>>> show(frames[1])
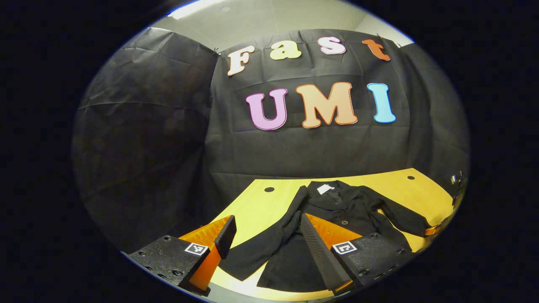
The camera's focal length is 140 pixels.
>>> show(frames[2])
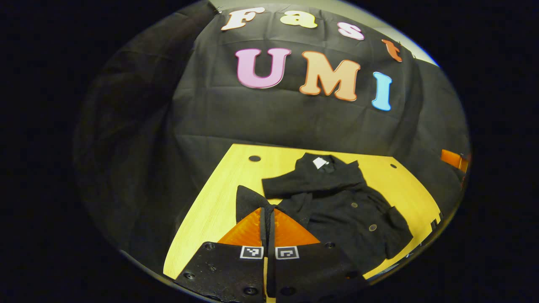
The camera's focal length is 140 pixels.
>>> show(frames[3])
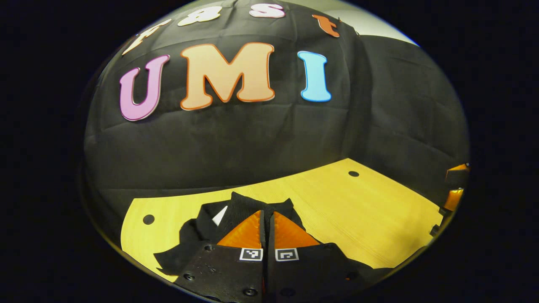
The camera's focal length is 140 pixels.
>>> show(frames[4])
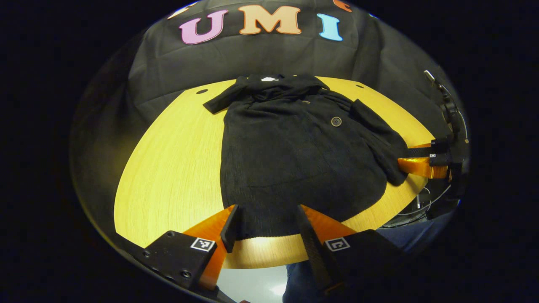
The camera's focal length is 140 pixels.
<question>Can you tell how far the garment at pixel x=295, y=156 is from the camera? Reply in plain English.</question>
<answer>Estimated at 172 mm.</answer>
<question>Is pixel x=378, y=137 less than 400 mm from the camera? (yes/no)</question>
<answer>Yes.</answer>
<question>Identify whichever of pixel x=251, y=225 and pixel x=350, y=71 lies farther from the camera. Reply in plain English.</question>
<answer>It would be pixel x=350, y=71.</answer>
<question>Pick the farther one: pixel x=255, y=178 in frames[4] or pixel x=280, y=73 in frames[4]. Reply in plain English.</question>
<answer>Pixel x=280, y=73 in frames[4] is deeper.</answer>
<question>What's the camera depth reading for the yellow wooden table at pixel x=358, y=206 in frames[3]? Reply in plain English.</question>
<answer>That's 294 mm.</answer>
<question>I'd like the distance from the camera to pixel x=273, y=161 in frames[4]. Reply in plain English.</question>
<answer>About 168 mm.</answer>
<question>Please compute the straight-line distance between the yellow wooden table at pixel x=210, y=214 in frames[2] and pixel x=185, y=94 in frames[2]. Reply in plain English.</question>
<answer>That's roughly 761 mm.</answer>
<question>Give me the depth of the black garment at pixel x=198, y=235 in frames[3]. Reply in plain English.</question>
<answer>The camera is 207 mm from the black garment at pixel x=198, y=235 in frames[3].</answer>
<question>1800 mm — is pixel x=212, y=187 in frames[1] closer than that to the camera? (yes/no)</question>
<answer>Yes.</answer>
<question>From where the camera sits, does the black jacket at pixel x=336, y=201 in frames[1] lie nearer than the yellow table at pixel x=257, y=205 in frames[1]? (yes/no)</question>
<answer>Yes.</answer>
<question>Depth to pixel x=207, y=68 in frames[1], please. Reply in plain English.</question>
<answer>Pixel x=207, y=68 in frames[1] sits about 827 mm away.</answer>
